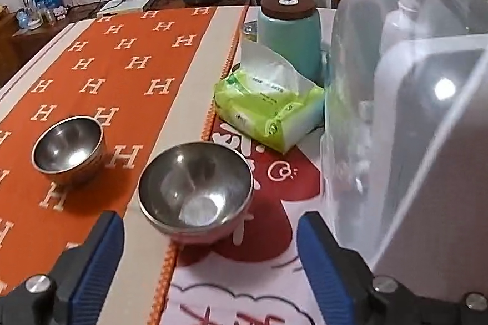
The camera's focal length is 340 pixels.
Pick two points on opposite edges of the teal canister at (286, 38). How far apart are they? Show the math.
True size ≈ 10.0 cm
Endpoints: (257, 38), (321, 38)
Size in the image = 321 - 257 = 64 px
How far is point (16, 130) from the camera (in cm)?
57.7
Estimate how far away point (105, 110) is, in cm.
57.6
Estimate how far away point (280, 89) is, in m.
0.43
